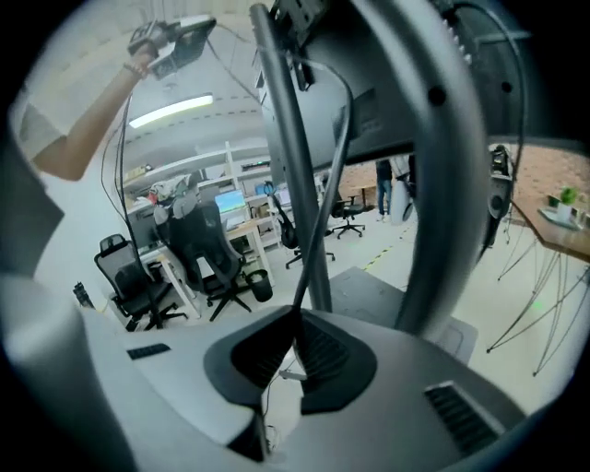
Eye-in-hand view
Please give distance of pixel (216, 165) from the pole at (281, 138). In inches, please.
It's about 109.5 in.

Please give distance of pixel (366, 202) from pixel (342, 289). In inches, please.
It's about 167.6 in.

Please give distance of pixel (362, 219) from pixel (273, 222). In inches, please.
It's about 82.8 in.

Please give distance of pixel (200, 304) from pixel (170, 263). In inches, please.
It's about 26.5 in.

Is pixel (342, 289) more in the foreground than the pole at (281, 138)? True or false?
False

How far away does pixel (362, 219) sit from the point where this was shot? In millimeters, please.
That's 3105 mm.

